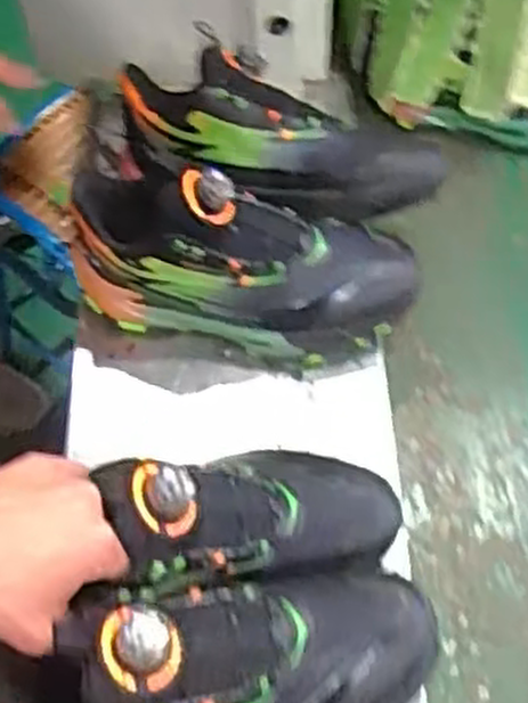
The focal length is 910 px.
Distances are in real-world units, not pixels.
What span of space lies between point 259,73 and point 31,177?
52.4 cm

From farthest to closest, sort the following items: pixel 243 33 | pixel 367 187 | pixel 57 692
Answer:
pixel 243 33, pixel 367 187, pixel 57 692

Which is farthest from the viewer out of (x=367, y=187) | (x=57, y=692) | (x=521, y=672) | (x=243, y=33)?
(x=243, y=33)

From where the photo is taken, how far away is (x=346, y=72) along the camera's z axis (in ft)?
2.759

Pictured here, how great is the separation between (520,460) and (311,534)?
0.676 feet

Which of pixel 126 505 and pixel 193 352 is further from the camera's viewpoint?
pixel 193 352

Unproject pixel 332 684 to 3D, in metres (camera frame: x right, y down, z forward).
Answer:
(0.037, 0.179, 0.513)

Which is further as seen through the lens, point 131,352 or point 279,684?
point 131,352

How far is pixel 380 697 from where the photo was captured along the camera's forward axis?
1.687 ft

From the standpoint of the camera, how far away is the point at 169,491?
51.9 centimetres

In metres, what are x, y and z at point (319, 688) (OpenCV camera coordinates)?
(0.030, 0.181, 0.511)

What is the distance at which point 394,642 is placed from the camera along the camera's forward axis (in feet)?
1.711

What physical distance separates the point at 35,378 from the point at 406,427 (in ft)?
2.934

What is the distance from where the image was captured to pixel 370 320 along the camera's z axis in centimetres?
67.4

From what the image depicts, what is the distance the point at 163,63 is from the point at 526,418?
43.9 centimetres

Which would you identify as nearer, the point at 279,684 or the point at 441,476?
the point at 279,684

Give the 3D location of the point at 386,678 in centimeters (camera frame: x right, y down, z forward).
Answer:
(6.6, 17.6, 51.6)

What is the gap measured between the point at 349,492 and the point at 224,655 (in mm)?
140

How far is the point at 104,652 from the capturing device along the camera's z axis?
465 mm

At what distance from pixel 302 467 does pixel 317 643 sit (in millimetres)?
121

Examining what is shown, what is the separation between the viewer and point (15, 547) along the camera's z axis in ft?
1.513

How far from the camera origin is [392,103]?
0.796 m

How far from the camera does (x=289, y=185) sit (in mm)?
678
